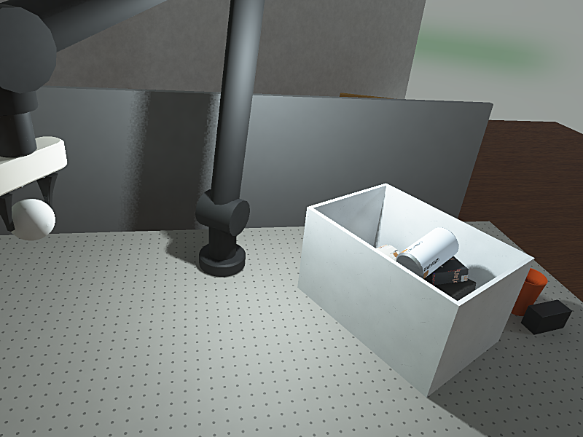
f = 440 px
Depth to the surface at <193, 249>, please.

1167 mm.

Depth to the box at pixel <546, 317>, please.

972 mm.

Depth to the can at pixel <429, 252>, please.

851 mm.

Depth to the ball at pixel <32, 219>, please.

576 mm.

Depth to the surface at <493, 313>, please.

850 mm.

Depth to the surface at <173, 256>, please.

1133 mm.

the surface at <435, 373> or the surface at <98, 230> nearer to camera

The surface at <435, 373>.

